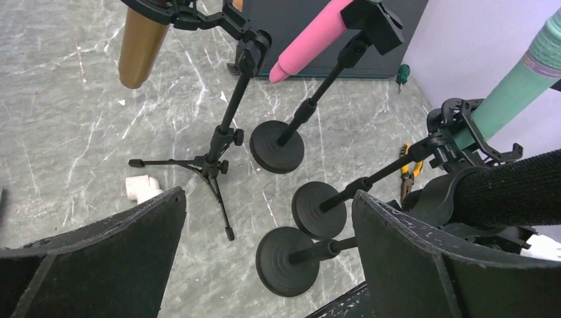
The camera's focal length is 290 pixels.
How far away along the pointing direction is the teal microphone from the gripper fingertips in centimeters? Roughly is fine. Return JSON.
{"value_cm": 14}
From the wrist camera view, is the teal microphone on the gripper's left side? Return JSON.
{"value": false}
